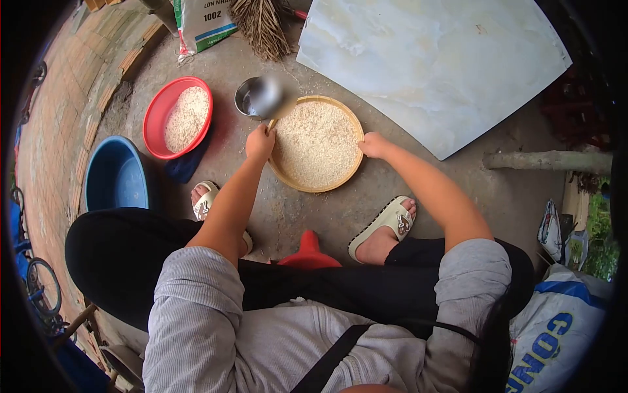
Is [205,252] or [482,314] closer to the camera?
[482,314]

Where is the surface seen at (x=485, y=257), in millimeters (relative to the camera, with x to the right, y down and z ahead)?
(190, 71, 162)

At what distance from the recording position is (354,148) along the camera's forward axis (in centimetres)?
54.7

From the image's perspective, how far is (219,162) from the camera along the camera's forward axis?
21.84 inches

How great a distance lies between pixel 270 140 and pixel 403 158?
31.5cm

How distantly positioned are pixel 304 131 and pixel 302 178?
132mm

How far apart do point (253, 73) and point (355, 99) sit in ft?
1.10

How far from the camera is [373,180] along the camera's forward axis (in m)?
0.60

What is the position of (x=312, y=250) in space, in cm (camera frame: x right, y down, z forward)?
(-1.6, 14.5, 52.1)

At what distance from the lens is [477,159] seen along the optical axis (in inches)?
24.20

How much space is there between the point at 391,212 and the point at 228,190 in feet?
1.45

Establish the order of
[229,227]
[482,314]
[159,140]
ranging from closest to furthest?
1. [482,314]
2. [229,227]
3. [159,140]

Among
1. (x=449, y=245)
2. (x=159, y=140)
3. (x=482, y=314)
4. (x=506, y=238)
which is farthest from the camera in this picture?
(x=506, y=238)

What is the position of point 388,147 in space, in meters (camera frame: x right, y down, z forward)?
(0.150, -0.103, 0.408)

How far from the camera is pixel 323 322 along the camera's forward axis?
216 millimetres

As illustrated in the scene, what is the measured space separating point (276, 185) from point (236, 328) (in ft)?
1.45

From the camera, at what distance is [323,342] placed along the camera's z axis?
0.625ft

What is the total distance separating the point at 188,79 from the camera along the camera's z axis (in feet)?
1.47

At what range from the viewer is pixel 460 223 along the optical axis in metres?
0.23

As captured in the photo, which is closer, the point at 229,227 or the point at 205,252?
the point at 205,252

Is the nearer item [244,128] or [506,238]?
[244,128]

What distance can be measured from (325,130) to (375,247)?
1.131 ft

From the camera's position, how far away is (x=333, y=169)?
0.55 meters
